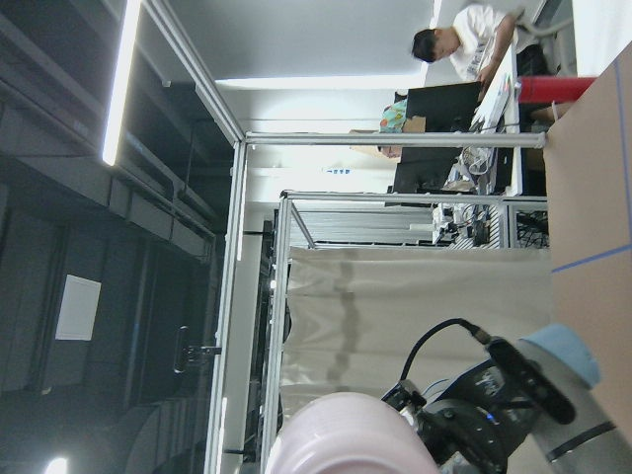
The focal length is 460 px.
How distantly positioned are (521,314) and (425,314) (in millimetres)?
376

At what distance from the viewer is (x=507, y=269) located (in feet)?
6.05

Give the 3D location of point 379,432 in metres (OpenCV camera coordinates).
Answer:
(0.036, 0.112, 0.261)

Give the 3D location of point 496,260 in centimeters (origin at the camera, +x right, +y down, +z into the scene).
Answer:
(72.8, 10.0, 185.7)

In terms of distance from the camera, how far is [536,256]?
72.48 inches

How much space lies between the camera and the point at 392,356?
5.999 feet

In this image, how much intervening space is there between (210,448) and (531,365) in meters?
1.09

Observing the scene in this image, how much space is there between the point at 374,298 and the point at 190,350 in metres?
0.84

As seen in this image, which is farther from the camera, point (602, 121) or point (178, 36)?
point (602, 121)

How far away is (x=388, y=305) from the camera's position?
6.142ft

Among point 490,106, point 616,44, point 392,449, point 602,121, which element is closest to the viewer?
point 392,449

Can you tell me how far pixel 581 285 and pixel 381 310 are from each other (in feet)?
2.88

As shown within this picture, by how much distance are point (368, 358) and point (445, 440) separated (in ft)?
4.93

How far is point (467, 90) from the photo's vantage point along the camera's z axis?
2088mm

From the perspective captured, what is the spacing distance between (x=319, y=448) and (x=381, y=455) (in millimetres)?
33

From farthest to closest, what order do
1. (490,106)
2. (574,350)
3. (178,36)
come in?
(490,106)
(178,36)
(574,350)

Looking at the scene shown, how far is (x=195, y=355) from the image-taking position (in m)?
1.31

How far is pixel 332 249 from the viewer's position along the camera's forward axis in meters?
1.95

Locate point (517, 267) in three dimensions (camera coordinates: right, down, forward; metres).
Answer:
(0.809, 0.127, 1.841)

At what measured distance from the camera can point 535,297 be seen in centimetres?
181.4

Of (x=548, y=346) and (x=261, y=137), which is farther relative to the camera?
(x=261, y=137)

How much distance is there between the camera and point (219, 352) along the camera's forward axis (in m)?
1.28

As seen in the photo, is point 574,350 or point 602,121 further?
point 602,121
